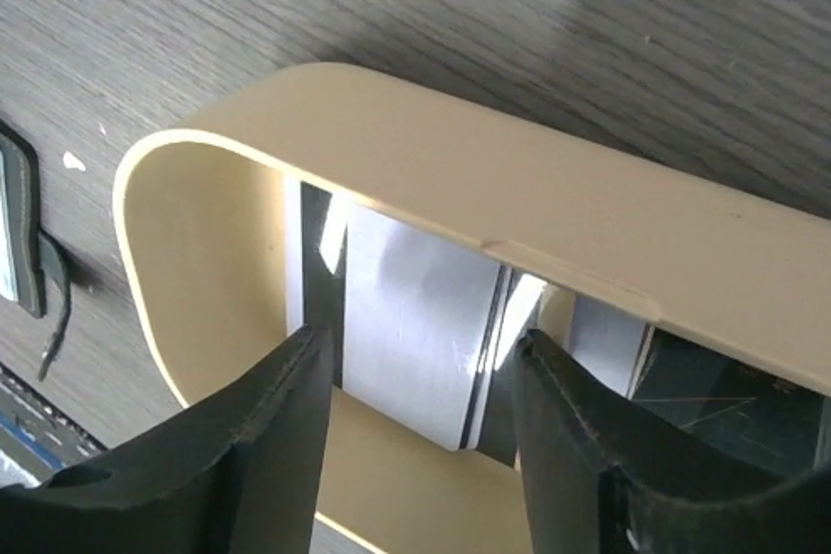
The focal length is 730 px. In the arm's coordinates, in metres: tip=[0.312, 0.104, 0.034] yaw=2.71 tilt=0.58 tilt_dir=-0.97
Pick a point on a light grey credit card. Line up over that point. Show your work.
Light grey credit card: pixel (418, 287)
Spot straight below the gripper: (436, 321)
Gap right in the picture: about -0.004 m
Gap up in the picture: about 0.008 m
Picture right, in the arm's axes = (cos(yaw), sin(yaw)) = (cos(2.71), sin(2.71)) = (-0.908, 0.418)
Picture up, in the arm's axes = (-sin(yaw), cos(yaw)) = (-0.418, -0.908)
Move = gap right * picture right + gap up * picture up = -0.004 * (-0.908, 0.418) + 0.008 * (-0.418, -0.908) = (0.000, -0.009) m
Goal = tip + move = (0.312, 0.104) + (0.000, -0.009) = (0.312, 0.095) m
Distance to move = sqrt(0.000^2 + (-0.009)^2) = 0.009 m
Lined up already (within 0.02 m)? 0.009 < 0.02, so yes
